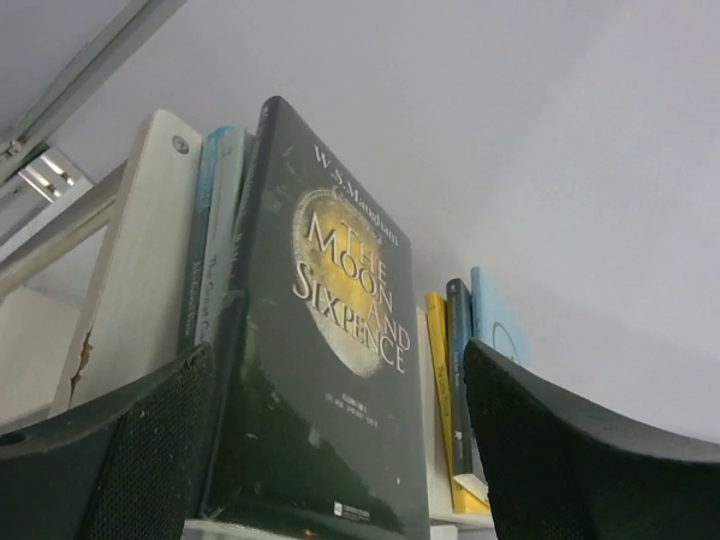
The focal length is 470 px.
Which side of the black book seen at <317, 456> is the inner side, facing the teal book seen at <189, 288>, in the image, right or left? left
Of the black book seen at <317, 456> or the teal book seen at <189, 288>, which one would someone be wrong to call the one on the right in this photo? the teal book
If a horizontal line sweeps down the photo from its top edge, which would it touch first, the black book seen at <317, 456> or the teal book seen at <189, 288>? the teal book
